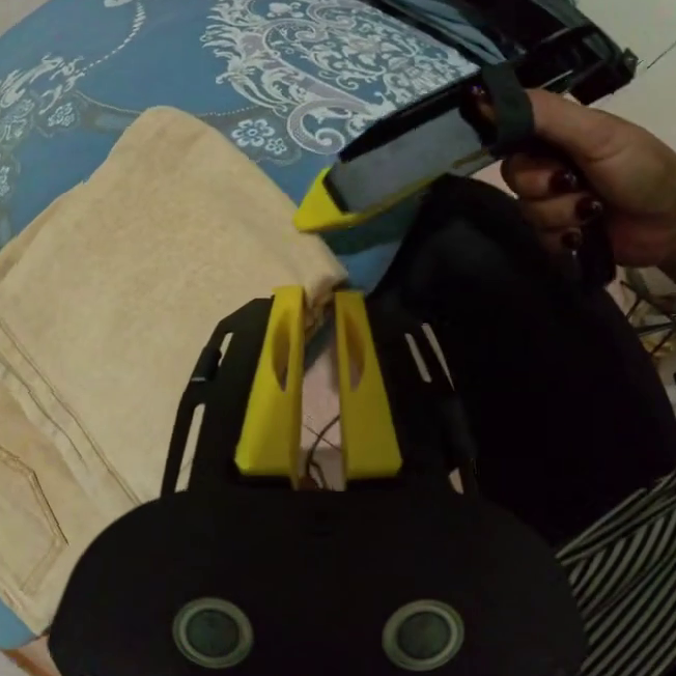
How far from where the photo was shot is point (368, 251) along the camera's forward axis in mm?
271

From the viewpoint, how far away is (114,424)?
0.209 m

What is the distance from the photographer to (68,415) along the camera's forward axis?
197 mm

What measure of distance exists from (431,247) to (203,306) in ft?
0.716

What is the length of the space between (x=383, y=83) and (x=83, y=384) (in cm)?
49.0

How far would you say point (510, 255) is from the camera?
0.768ft

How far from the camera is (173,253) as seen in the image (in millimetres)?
227

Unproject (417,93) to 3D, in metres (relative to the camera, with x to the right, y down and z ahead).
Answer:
(0.114, -0.322, 0.296)

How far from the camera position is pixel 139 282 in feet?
0.723

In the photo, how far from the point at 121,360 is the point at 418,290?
0.281 m

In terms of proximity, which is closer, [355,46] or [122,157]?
[122,157]

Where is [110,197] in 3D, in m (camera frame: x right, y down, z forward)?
(-0.227, -0.134, 0.212)

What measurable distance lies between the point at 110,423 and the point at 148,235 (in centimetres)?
17.6

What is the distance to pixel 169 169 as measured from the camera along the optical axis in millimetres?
225

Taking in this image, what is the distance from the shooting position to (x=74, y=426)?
0.198 meters

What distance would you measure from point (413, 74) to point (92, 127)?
0.444 m

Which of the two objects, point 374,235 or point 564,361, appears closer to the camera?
point 564,361

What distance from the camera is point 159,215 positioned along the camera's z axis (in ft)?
0.735

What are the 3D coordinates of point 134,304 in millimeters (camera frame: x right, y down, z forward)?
(-181, -26, 219)

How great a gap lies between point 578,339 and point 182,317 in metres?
0.335
